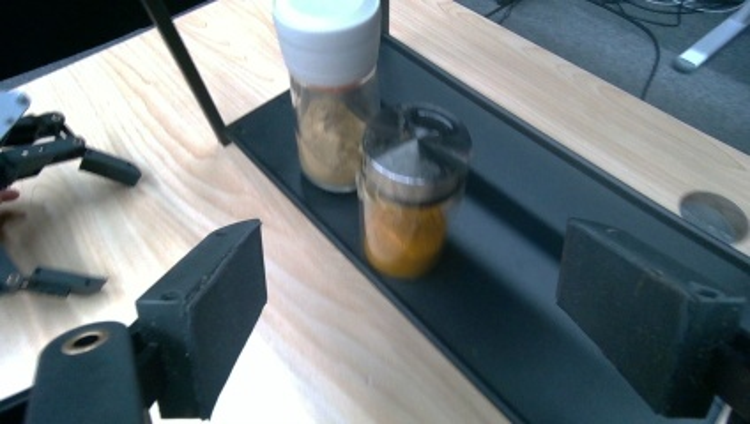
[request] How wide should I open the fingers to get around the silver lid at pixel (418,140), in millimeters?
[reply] 48mm
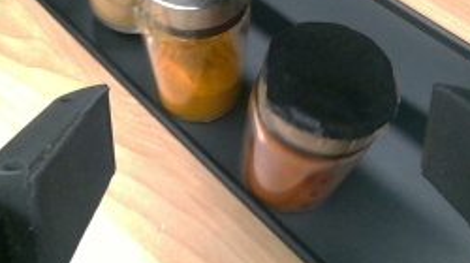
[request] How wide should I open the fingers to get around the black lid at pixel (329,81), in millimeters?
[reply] 49mm
